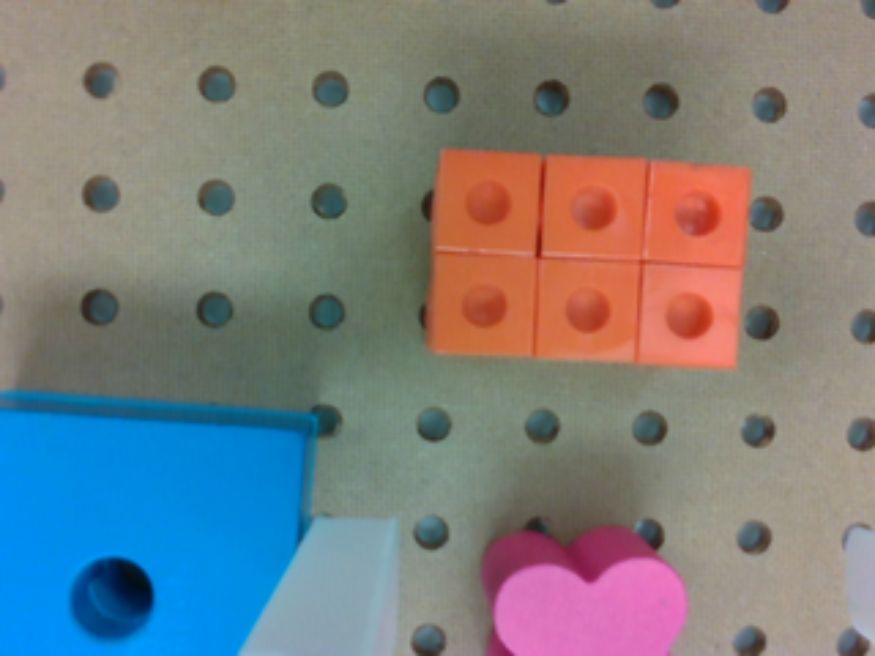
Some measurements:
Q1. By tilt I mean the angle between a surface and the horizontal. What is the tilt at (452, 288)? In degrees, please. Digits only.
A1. 4

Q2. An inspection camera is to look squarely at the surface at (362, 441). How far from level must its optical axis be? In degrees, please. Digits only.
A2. 90

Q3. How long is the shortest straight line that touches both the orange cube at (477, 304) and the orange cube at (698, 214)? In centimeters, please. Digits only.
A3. 2

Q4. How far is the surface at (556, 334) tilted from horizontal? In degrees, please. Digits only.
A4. 2

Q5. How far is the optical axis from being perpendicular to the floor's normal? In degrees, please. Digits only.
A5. 87

